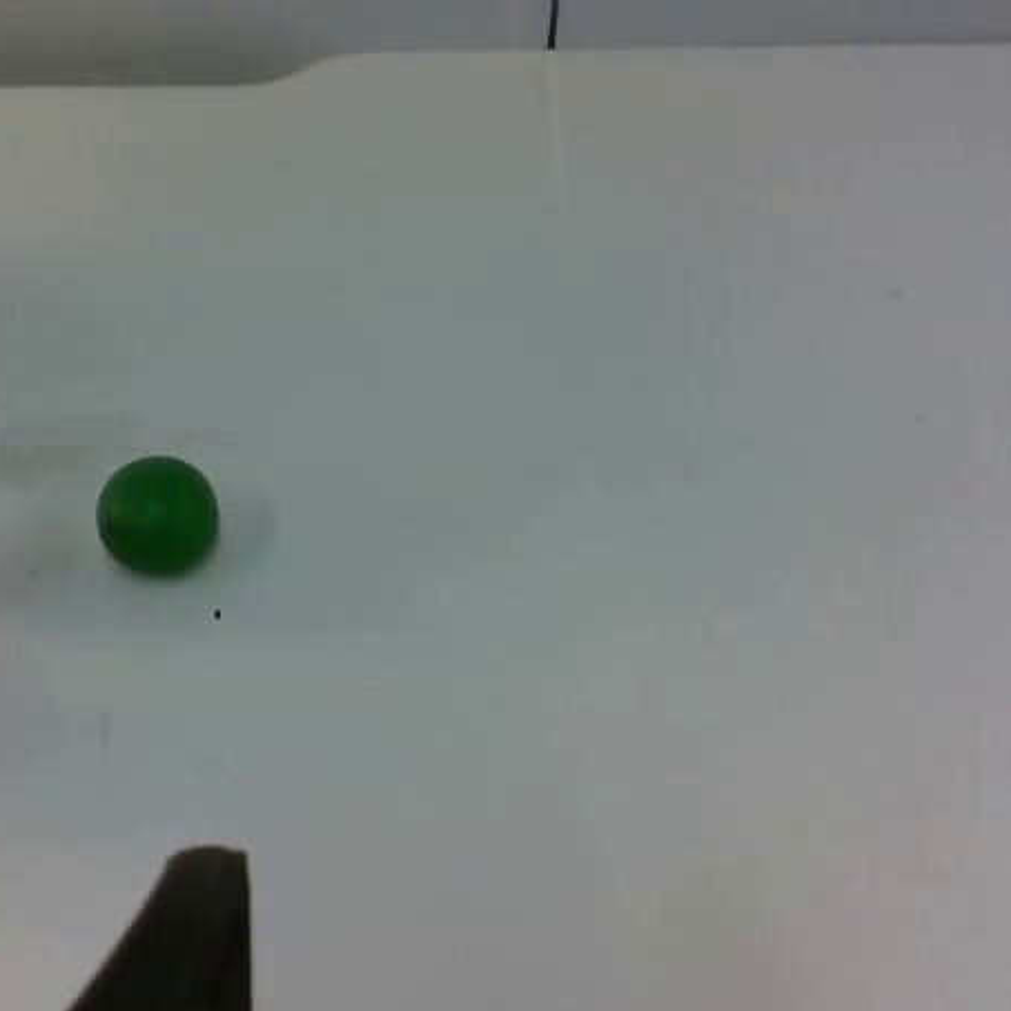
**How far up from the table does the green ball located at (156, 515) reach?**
approx. 3.9 centimeters

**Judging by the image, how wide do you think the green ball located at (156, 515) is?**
approx. 4.2 centimeters

